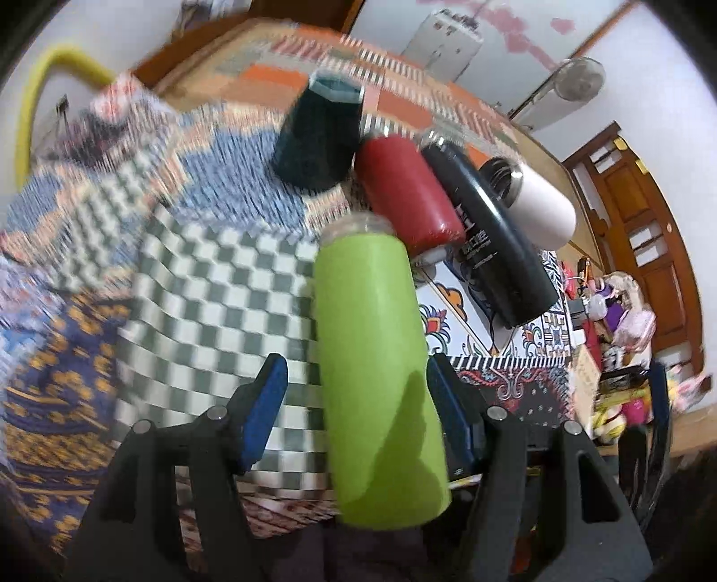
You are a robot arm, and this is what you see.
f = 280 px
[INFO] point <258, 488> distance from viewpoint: 0.132 m
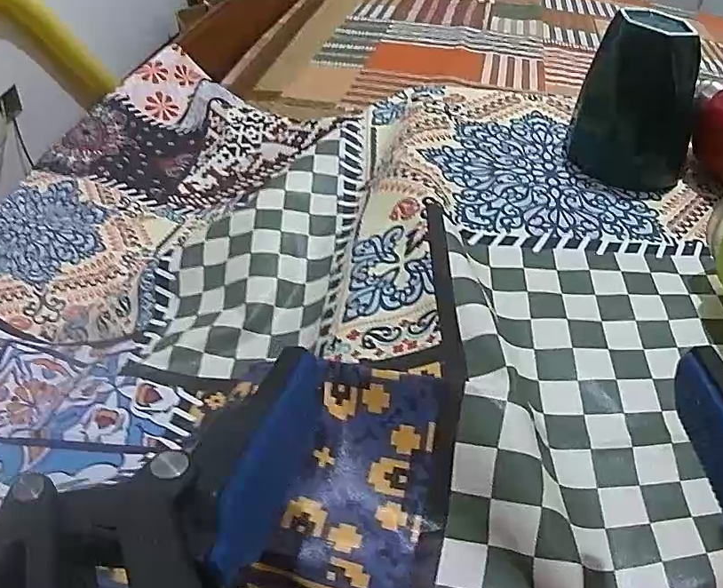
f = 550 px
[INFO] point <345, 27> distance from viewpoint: 0.897 m
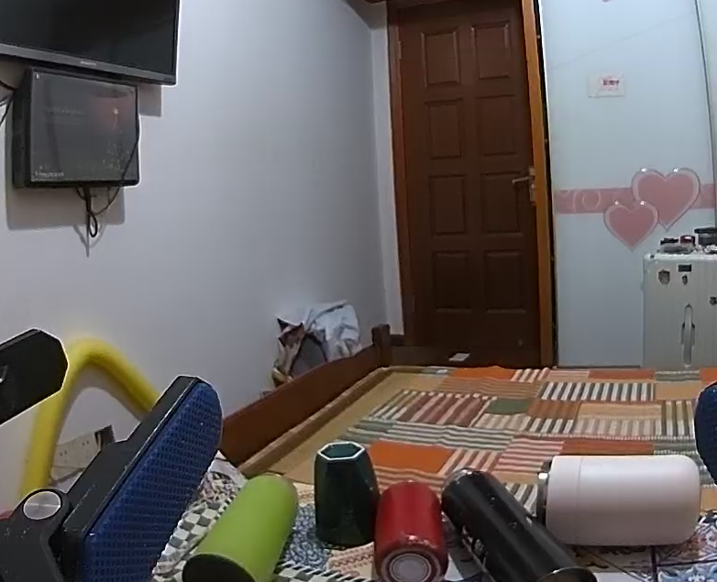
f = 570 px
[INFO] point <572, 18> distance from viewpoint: 2.064 m
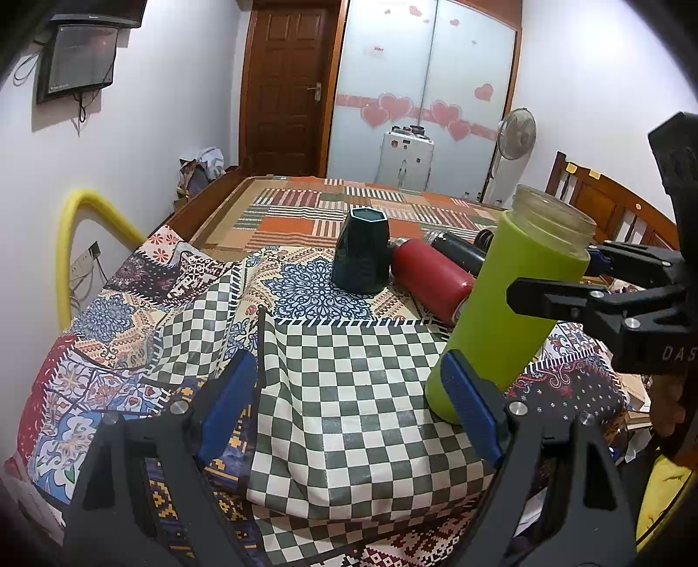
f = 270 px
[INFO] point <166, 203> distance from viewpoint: 1.394 m
